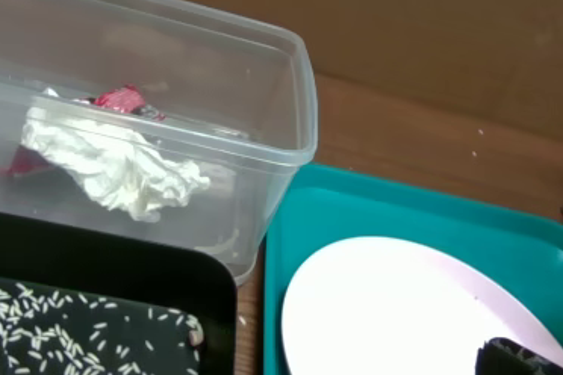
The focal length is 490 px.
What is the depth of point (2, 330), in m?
0.246
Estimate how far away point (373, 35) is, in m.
0.579
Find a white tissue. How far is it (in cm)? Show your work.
Position in the image: (136, 182)
Edges: (27, 120), (186, 204)
Apparent size = sqrt((186 - 27)^2 + (204 - 120)^2) = 180 px
True size ≈ 9.3 cm
Distance = focal length * true size / apparent size = 490 * 9.3 / 180 = 25.3 cm
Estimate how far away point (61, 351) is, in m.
0.246
